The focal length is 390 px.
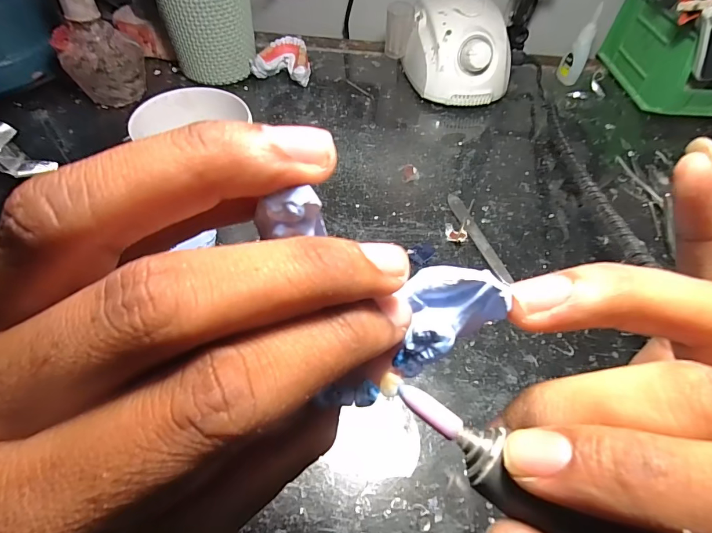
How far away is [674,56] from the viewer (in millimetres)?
429

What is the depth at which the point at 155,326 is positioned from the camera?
2.42 inches

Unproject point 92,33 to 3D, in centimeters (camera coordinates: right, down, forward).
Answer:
(-24.7, -21.8, 36.5)

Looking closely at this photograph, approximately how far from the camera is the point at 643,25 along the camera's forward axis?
0.47m

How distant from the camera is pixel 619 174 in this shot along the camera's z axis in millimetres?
394

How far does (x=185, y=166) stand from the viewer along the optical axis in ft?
0.22

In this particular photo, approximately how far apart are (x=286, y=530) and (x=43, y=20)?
540mm

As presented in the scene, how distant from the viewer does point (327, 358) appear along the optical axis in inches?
3.00

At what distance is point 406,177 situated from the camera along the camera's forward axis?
0.37 meters

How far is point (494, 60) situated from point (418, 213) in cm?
20.8

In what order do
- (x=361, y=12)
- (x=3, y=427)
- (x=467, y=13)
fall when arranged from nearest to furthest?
(x=3, y=427) < (x=467, y=13) < (x=361, y=12)

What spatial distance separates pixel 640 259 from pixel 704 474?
0.22 m

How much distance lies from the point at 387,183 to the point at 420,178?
0.03 meters

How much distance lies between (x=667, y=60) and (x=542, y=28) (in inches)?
6.42

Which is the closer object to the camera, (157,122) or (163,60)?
(157,122)

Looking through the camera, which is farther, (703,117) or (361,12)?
(361,12)

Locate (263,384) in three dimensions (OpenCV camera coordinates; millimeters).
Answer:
(-16, 21, 69)

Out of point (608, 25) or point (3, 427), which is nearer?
point (3, 427)

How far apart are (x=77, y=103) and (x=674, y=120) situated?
26.05 inches

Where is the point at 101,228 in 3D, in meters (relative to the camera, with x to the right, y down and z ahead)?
(-0.043, -0.006, 0.066)

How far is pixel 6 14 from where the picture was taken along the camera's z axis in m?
0.38

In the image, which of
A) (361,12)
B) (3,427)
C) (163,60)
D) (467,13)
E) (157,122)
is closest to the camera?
(3,427)

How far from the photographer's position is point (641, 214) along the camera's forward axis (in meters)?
0.36
